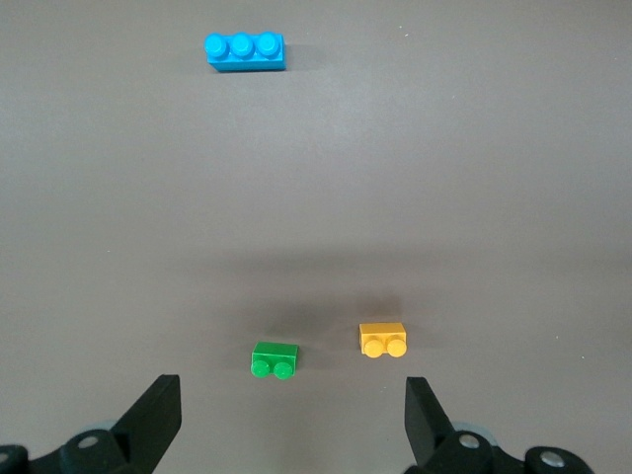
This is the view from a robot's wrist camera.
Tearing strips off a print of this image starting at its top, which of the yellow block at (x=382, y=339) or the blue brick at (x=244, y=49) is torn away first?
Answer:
The blue brick
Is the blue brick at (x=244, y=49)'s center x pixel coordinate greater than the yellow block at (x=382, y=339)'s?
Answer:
No
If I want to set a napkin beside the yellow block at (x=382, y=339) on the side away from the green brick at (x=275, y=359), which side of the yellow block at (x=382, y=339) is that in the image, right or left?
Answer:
Right
